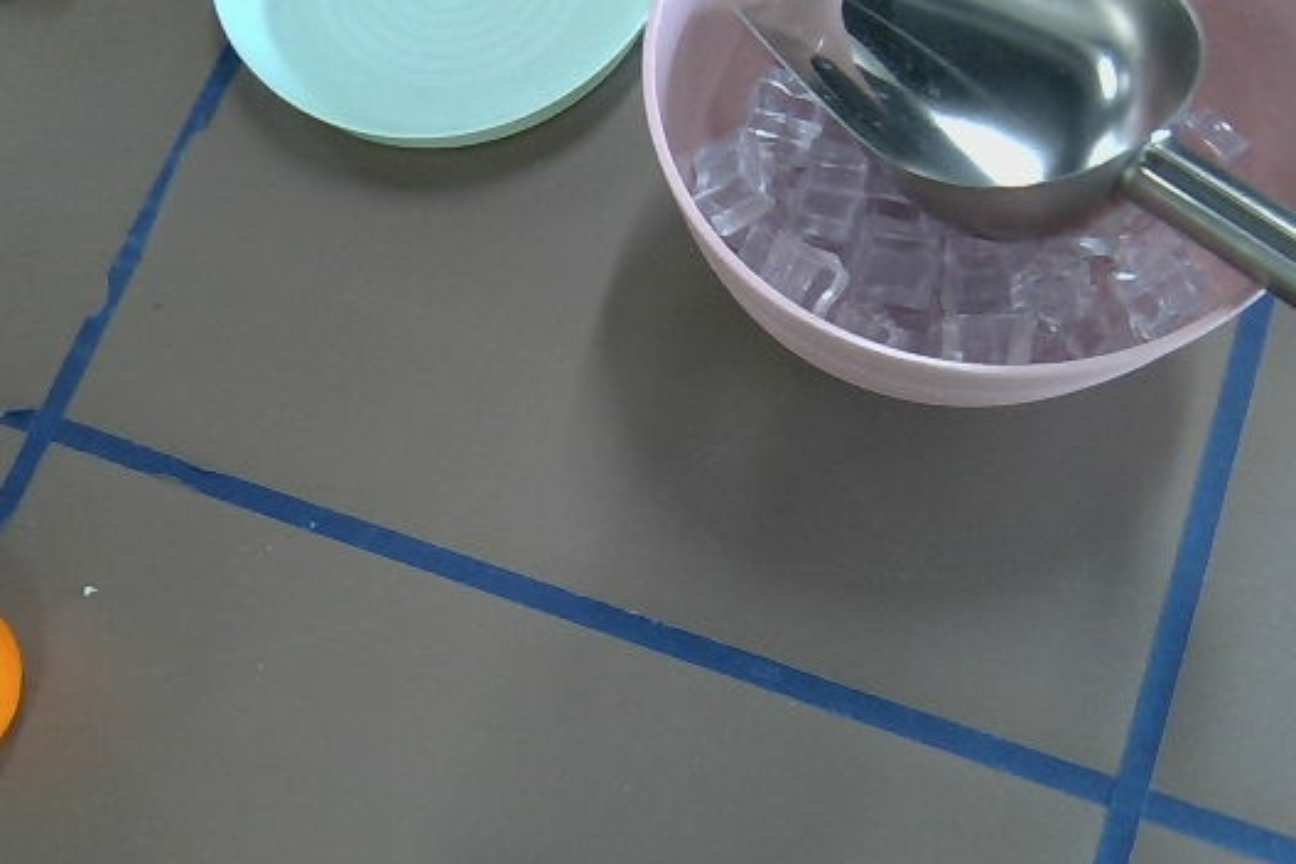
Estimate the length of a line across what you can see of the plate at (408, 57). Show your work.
Actual size ≈ 14.6 cm
Opposite edges: (244, 58), (617, 58)
Apparent size = 617 − 244 = 373 px
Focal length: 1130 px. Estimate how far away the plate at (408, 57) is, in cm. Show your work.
Distance from the camera = focal length × actual size ÷ apparent size = 1130 × 14.6 ÷ 373 = 44.2 cm
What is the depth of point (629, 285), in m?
0.419
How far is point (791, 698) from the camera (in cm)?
37.9
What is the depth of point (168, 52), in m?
0.461
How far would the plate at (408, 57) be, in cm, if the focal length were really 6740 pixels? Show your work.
Distance from the camera = focal length × actual size ÷ apparent size = 6740 × 14.6 ÷ 373 = 263.8 cm
